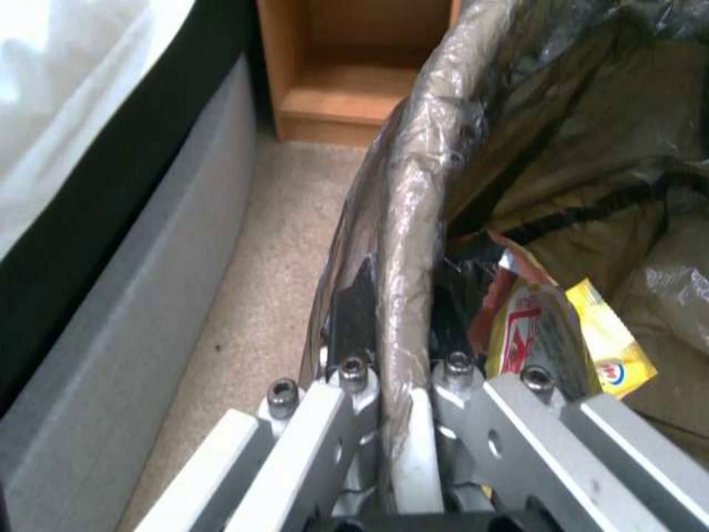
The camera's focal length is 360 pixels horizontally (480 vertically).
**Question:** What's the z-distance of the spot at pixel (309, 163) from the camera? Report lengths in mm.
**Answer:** 868

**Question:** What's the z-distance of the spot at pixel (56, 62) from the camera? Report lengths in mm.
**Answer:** 309

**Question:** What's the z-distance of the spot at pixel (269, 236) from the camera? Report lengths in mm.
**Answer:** 747

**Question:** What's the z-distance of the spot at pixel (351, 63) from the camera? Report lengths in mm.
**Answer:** 984

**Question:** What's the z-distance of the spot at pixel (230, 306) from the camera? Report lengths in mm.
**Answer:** 658

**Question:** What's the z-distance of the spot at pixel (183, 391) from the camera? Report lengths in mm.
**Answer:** 572

